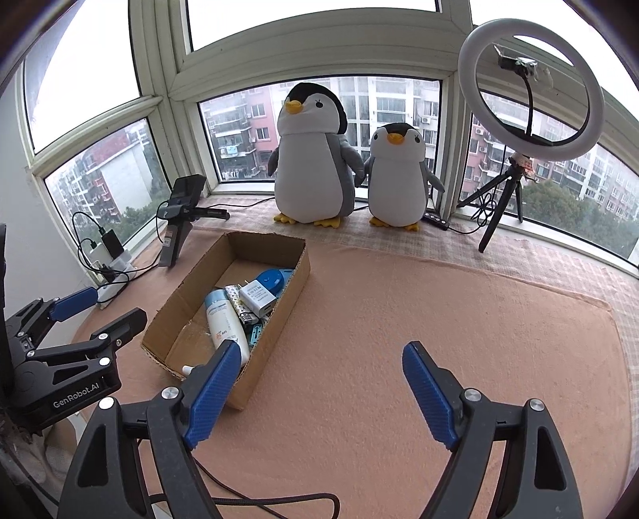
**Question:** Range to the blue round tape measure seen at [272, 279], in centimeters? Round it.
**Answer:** roughly 38 cm

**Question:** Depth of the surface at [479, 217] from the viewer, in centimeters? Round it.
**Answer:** roughly 47 cm

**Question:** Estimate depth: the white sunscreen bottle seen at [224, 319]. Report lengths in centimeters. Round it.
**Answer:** roughly 33 cm

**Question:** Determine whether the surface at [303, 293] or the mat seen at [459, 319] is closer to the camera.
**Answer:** the mat seen at [459, 319]

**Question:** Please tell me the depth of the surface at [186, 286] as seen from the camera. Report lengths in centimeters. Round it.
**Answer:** roughly 35 cm

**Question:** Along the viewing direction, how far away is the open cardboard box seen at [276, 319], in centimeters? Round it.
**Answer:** roughly 31 cm

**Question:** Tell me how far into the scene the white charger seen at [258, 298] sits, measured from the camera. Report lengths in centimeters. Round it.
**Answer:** roughly 34 cm

